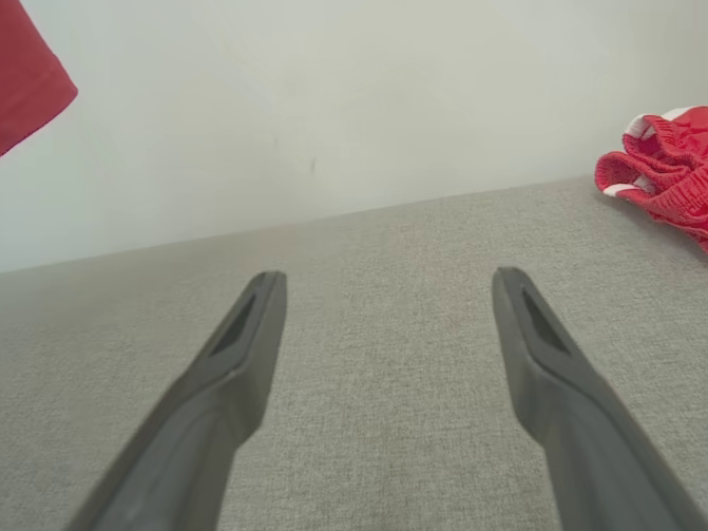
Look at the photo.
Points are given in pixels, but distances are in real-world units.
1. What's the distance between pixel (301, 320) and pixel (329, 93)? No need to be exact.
0.33 m
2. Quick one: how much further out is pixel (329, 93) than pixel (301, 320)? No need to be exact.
0.24 m
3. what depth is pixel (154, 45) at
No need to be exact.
0.55 m
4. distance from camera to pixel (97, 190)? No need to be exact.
0.64 m
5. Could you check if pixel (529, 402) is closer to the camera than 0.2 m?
yes
